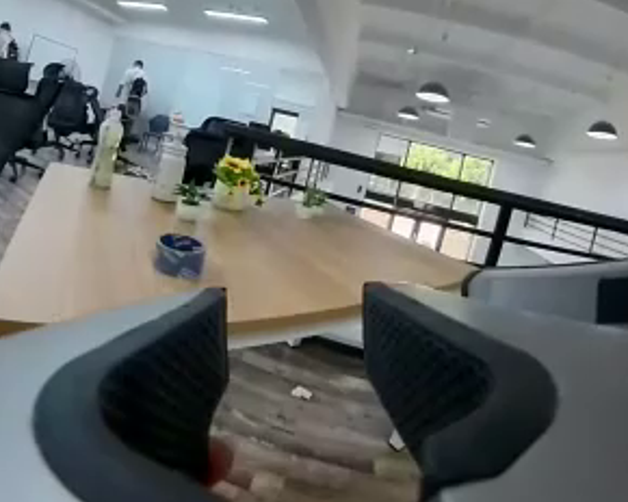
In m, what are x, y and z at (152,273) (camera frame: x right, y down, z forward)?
(-0.258, 0.048, 0.517)

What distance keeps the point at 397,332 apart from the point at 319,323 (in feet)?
1.68

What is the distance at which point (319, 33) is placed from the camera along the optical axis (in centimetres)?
276.2

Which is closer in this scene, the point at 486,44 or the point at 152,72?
the point at 486,44

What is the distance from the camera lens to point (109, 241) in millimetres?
554

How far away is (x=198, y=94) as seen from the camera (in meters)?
5.07

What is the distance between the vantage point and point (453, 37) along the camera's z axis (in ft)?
14.16

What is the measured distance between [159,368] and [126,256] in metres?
0.54

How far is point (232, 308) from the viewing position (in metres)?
0.51

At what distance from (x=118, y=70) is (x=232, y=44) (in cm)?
227.5

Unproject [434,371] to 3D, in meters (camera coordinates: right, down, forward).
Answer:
(0.028, 0.029, 0.079)

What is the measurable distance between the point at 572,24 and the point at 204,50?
240.90 inches

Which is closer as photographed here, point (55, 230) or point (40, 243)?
point (40, 243)

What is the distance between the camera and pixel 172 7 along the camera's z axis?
4.59 metres

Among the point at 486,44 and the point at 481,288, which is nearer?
the point at 481,288

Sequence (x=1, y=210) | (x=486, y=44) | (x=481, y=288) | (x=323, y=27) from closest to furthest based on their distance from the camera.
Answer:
(x=481, y=288) → (x=1, y=210) → (x=323, y=27) → (x=486, y=44)

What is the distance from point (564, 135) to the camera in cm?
526.1

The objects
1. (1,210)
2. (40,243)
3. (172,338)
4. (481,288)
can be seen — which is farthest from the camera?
(1,210)

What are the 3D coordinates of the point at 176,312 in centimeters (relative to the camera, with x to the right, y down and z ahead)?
(-3.5, 1.7, 8.5)

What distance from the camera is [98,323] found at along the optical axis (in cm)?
7.4

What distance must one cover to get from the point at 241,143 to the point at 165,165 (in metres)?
0.97

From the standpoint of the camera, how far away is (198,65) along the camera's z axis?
194.49 inches

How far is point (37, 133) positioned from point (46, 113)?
0.731ft
